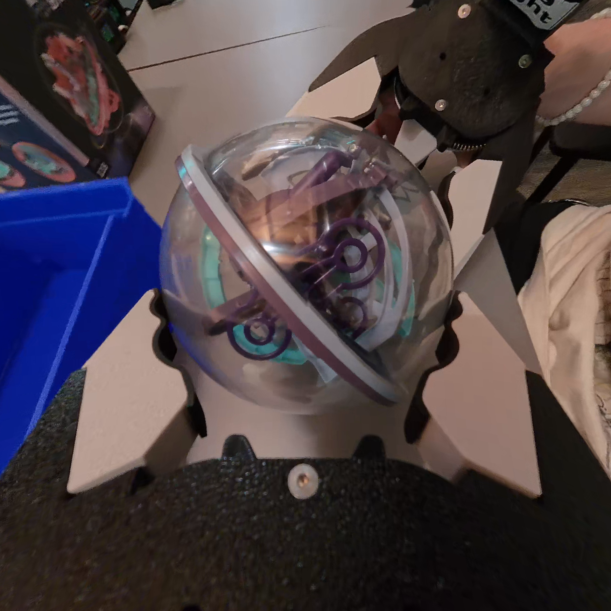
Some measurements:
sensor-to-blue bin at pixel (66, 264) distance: 11.7 inches.
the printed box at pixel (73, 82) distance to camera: 11.3 inches.
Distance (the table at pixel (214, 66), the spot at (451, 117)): 19.2 inches.
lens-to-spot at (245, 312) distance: 3.6 inches.
